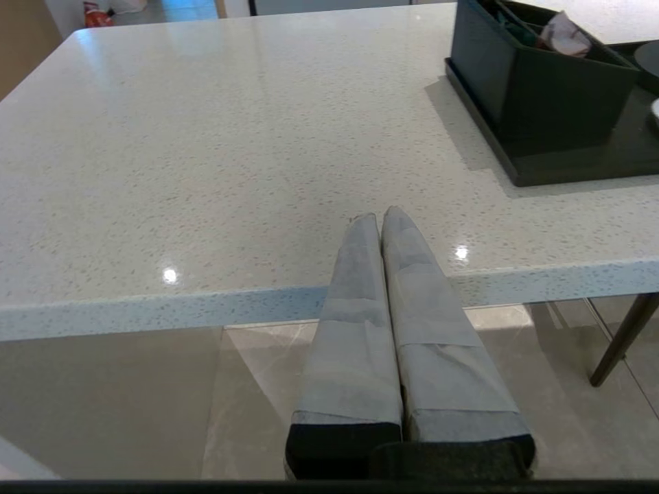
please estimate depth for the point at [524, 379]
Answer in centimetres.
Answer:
111.3 centimetres.
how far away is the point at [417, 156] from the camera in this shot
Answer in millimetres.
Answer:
342 millimetres.
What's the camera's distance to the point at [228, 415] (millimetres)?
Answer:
1103 millimetres.
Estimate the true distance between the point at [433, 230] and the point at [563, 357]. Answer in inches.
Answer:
41.6 inches.
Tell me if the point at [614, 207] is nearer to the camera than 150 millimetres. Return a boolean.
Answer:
False
